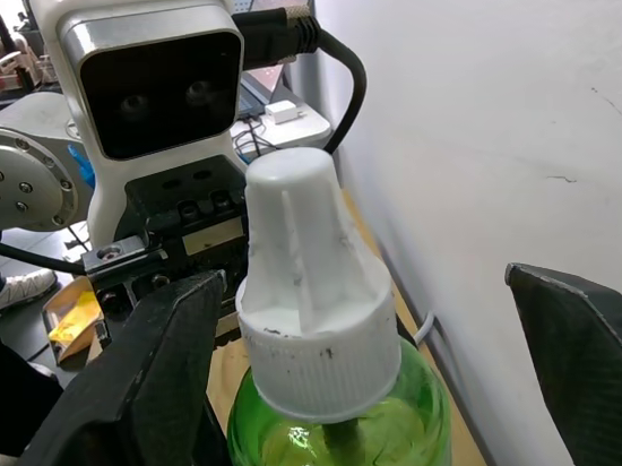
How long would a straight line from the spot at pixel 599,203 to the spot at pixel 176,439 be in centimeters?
20.5 centimeters

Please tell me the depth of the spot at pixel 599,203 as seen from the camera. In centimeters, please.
19.8 centimeters

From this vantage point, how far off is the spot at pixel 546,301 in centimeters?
8.5 centimeters

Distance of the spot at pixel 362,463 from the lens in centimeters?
8.5 centimeters

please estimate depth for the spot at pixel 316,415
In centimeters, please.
8.2 centimeters

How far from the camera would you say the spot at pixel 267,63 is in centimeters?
14.1 centimeters

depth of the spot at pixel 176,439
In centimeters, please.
7.3 centimeters

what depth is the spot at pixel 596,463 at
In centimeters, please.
6.9 centimeters

